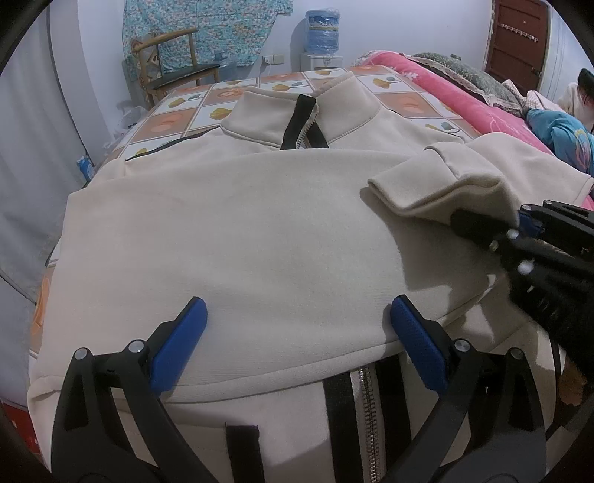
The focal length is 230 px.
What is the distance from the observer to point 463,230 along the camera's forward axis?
4.53 inches

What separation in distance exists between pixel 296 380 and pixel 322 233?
0.086m

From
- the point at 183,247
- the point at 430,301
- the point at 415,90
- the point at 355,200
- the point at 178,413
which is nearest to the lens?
the point at 178,413

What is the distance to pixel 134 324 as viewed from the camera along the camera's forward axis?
9.9 centimetres

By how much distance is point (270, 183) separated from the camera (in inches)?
6.41

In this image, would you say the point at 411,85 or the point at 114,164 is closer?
the point at 114,164

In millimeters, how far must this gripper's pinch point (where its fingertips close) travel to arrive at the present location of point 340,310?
30

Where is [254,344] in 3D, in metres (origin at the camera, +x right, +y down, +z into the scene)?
(-0.021, 0.051, 0.097)

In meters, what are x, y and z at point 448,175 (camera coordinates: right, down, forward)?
(0.113, -0.046, 0.140)

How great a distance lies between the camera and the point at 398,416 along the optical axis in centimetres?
7.6

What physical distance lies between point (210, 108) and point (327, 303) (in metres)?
0.339

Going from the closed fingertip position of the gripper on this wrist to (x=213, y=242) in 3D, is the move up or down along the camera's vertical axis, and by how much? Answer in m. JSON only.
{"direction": "up", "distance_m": 0.031}

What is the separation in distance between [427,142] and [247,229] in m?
0.221

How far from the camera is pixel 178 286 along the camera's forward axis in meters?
0.117

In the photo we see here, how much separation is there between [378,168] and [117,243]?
0.214 metres

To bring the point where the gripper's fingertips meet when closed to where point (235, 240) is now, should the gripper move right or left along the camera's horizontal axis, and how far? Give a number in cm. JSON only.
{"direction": "left", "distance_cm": 3.8}

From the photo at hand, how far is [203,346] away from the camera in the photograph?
0.096 metres

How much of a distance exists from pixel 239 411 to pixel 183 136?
29.3 cm

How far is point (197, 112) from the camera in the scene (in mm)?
292

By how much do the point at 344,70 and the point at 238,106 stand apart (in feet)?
1.134

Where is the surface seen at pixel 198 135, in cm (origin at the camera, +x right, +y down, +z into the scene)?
(-11.2, -11.3, 22.0)

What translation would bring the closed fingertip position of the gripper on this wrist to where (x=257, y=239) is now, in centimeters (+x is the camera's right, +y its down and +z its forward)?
(-2.5, -3.3, 0.7)

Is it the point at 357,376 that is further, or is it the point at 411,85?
the point at 411,85

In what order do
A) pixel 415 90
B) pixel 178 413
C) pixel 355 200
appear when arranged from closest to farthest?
1. pixel 178 413
2. pixel 355 200
3. pixel 415 90

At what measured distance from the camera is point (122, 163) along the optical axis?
17.7 centimetres

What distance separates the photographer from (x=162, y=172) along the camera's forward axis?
0.168m

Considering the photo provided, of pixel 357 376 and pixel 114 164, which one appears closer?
pixel 357 376
